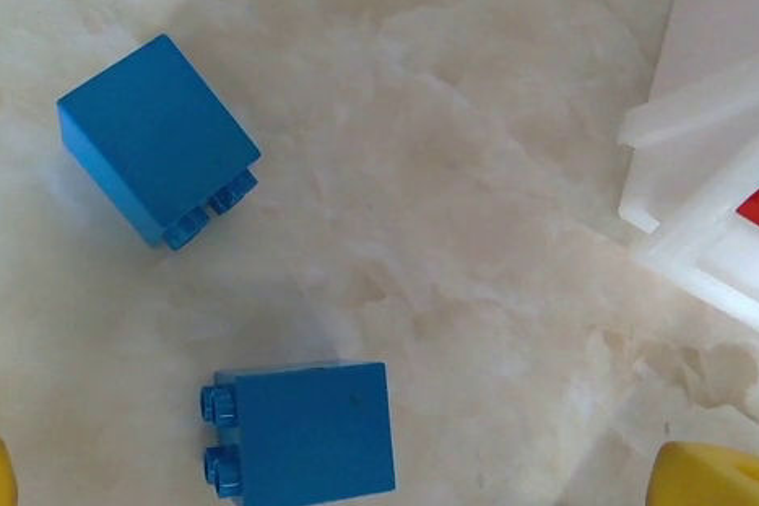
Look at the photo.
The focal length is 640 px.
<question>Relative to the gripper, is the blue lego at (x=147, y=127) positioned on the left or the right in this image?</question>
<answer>left</answer>
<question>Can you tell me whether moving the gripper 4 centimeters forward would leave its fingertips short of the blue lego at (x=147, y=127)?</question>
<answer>yes</answer>
